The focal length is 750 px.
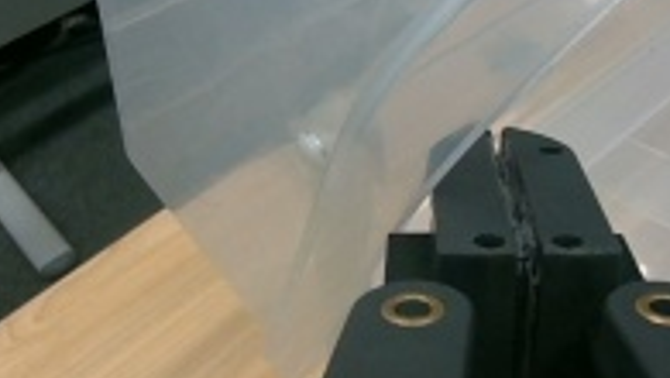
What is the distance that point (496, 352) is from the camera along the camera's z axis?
86mm

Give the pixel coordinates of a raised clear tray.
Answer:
[283,12]

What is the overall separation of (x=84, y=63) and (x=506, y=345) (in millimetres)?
2016

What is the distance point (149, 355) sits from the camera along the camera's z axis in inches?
15.09

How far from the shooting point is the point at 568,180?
0.10m

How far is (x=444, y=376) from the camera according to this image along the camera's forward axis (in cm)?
6.7

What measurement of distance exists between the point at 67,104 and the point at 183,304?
1.56 metres

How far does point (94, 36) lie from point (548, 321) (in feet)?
6.97

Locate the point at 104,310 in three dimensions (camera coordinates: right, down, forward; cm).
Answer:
(-11.9, 6.5, 41.3)

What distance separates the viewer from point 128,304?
1.355 feet

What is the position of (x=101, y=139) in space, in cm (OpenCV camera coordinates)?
(-50.0, -10.8, 172.0)

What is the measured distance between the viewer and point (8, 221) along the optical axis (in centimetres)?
152.7

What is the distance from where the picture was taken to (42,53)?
203.3 cm

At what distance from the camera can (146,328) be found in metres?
0.40
